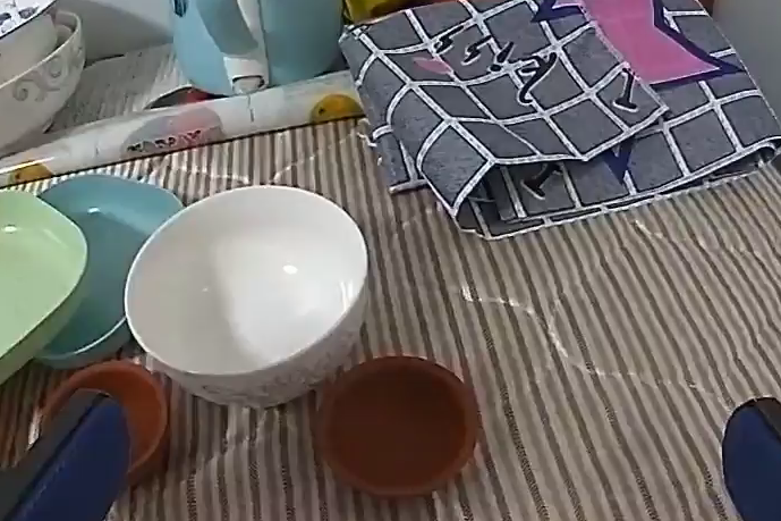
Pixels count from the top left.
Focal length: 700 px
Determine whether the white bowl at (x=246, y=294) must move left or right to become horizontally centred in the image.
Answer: Right
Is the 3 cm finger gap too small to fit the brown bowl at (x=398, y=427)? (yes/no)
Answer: Yes
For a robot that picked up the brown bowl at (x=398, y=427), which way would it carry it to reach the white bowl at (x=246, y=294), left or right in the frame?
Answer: Left
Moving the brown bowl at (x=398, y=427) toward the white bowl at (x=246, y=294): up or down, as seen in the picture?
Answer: Up
